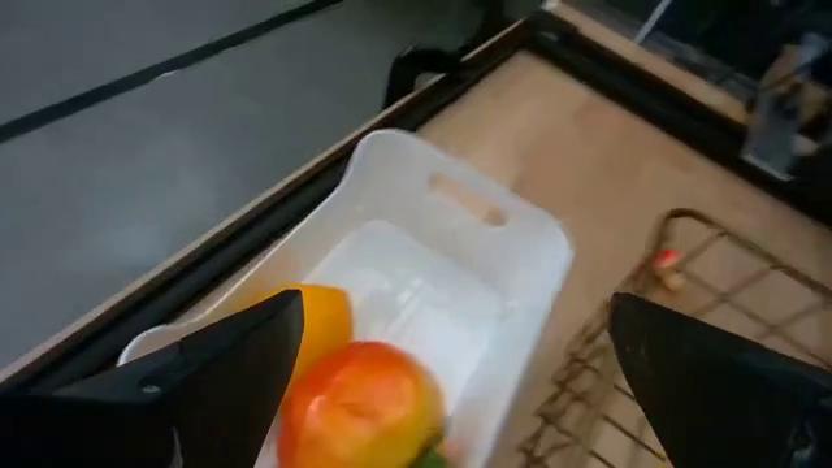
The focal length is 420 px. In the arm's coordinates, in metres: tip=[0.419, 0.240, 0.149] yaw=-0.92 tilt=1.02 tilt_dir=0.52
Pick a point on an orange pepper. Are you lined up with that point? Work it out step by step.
Orange pepper: at (358, 406)
Where the gripper would land, going straight down: (402, 406)
Offset right in the image ≈ -0.018 m
Offset up in the image ≈ -0.001 m
Image right, in the arm's axes = (cos(yaw), sin(yaw)) = (cos(-0.92), sin(-0.92)) = (0.606, -0.796)
Image up, in the arm's axes = (-sin(yaw), cos(yaw)) = (0.796, 0.606)
Move = offset right × image right + offset up × image up = -0.018 × (0.606, -0.796) + (-0.001) × (0.796, 0.606) = (-0.012, 0.014) m
Goal = tip + move = (0.419, 0.240) + (-0.012, 0.014) = (0.407, 0.254) m
Length of the move = √((-0.012)² + 0.014²) = 0.018 m
Lined up (within 0.02 m)? 0.018 < 0.02, so yes
